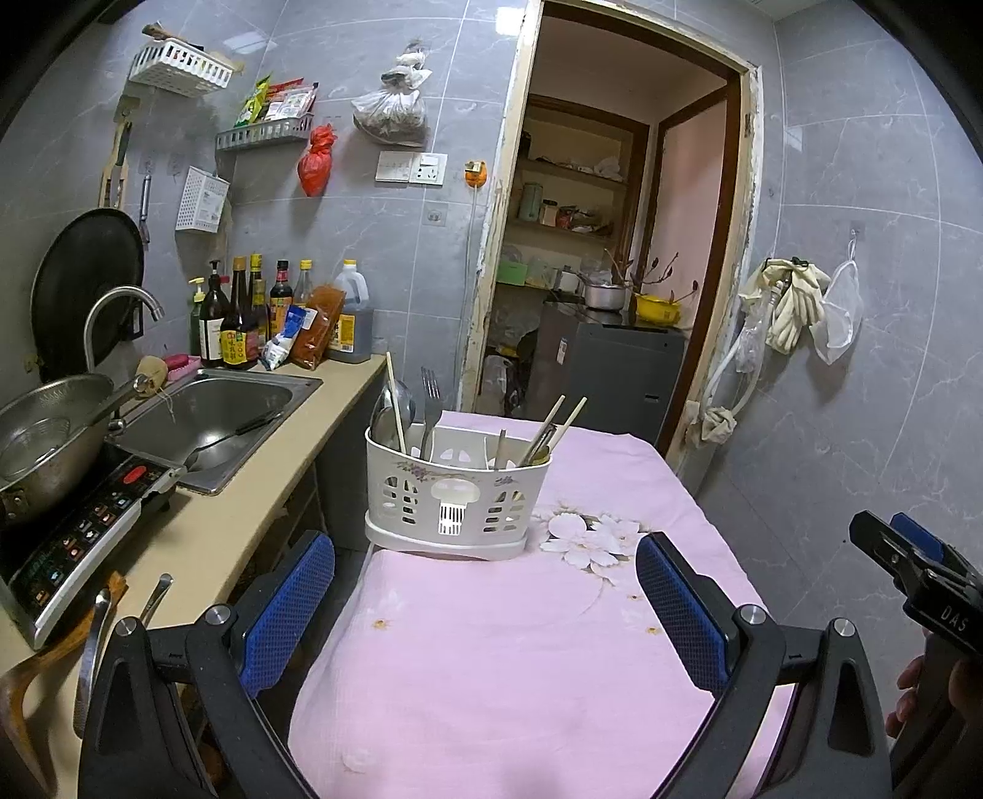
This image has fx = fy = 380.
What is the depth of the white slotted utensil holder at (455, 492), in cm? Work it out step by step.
Physical span ≈ 17.4 cm
Edge pixels: (367, 482), (536, 499)
Span in the image = √((536 - 367)² + (499 - 482)²) = 170 px
Depth = focal length · physical span / span in the image = 380 · 17.4 / 170 = 38.9 cm
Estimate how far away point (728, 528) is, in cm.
96.4
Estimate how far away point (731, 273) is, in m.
0.88
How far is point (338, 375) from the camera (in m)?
0.81
